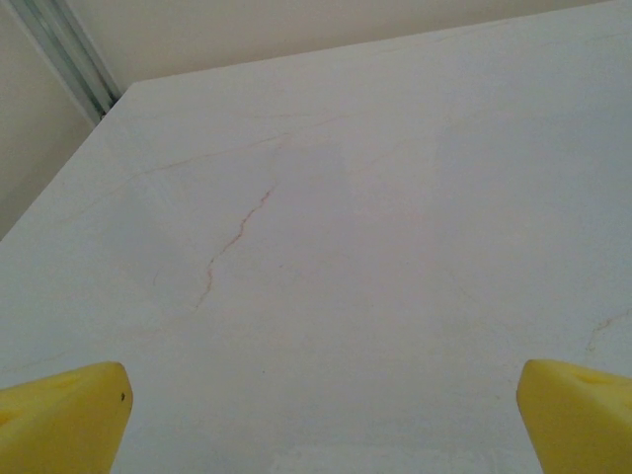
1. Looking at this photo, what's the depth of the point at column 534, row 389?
Around 87mm.
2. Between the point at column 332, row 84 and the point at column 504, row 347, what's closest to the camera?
The point at column 504, row 347.
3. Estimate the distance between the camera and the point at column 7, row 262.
Around 268mm.
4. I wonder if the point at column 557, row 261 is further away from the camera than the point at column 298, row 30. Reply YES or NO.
NO.
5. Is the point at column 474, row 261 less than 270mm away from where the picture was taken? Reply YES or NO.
YES.
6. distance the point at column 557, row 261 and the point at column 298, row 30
Around 348mm.
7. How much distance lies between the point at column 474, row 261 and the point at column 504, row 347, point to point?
Around 46mm.
